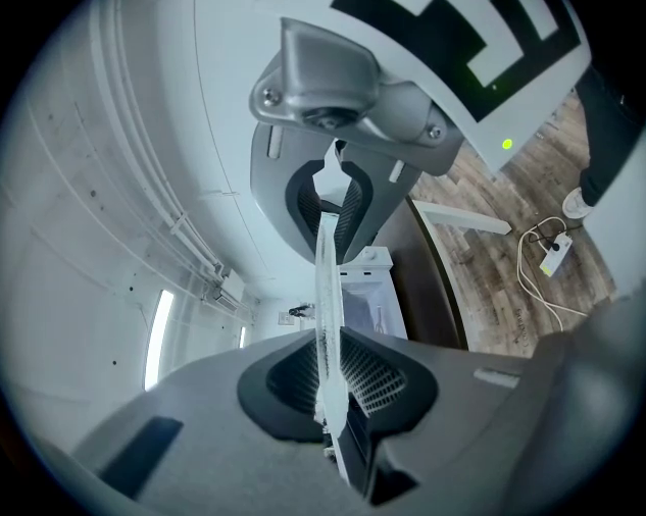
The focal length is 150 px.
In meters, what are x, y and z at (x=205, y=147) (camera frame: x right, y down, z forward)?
(-1.285, -1.201, 1.217)

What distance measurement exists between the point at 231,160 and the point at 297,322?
15.321 feet

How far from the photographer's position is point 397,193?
0.321 feet

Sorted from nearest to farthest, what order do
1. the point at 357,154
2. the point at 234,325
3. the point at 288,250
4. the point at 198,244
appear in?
the point at 357,154 → the point at 198,244 → the point at 288,250 → the point at 234,325

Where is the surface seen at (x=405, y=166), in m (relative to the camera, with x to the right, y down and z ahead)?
(0.056, -0.062, 0.087)

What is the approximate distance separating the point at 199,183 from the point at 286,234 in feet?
7.585

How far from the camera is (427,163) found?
85mm

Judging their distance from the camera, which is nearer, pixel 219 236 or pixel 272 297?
pixel 219 236

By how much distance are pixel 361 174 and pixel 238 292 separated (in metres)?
3.873

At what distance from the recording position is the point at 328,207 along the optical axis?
1.797 m

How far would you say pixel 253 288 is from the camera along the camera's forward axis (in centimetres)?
421.9

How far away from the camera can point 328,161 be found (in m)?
1.501

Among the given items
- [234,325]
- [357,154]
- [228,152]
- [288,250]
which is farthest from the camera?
[234,325]

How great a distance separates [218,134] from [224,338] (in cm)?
426.6

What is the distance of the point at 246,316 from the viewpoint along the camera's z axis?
169.57 inches

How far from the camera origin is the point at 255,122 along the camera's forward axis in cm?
111.3

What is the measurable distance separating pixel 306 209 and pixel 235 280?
3635 mm

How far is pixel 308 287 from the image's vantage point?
4137 mm

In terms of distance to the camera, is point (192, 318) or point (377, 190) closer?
point (377, 190)

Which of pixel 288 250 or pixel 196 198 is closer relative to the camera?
pixel 196 198

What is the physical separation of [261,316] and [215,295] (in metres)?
2.388

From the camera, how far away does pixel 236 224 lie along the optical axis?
2.203 metres

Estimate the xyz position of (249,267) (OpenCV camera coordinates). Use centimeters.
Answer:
(-165.7, 22.2, 328.7)
